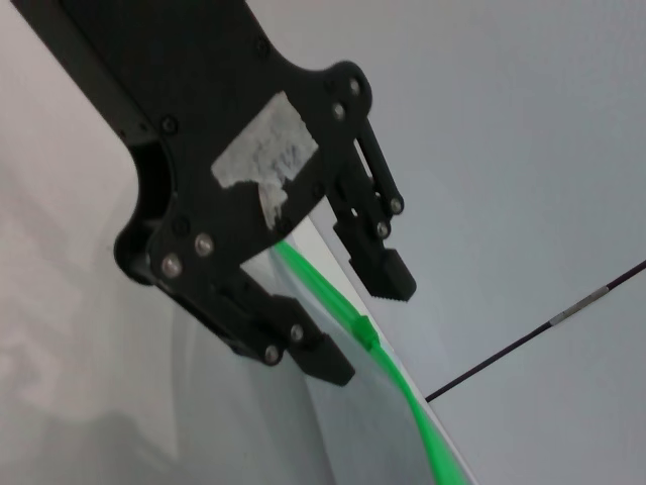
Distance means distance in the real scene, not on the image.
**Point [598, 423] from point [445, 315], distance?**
12.2 centimeters

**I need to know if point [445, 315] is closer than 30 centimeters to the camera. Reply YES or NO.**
NO

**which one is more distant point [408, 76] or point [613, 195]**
point [408, 76]

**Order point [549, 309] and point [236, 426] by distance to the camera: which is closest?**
point [236, 426]

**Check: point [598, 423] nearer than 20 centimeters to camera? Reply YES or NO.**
NO

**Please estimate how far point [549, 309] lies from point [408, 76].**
19.4 centimeters

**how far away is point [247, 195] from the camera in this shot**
15.3 centimeters

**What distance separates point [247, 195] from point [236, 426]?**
19.9 centimeters

